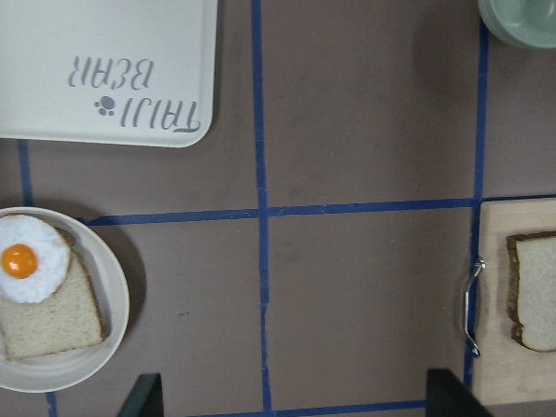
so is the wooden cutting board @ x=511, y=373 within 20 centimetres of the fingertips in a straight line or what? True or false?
False
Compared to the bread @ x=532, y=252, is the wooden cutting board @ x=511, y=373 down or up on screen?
down
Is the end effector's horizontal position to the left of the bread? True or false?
True
